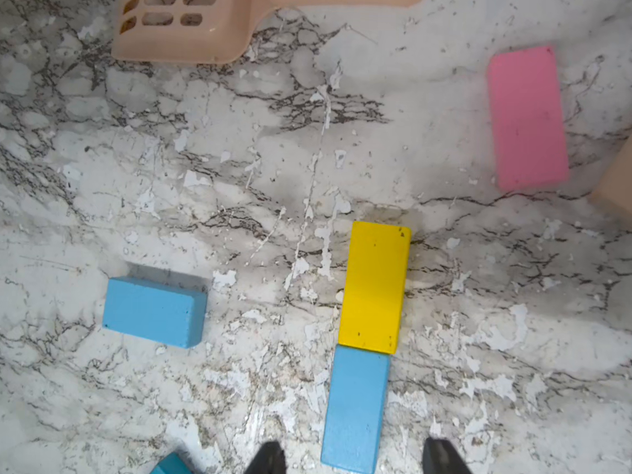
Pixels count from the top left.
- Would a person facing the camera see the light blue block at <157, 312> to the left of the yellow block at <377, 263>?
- No
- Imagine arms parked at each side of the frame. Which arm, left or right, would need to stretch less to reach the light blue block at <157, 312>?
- Left
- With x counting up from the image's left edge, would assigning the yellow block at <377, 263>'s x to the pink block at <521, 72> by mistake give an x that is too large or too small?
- Too small
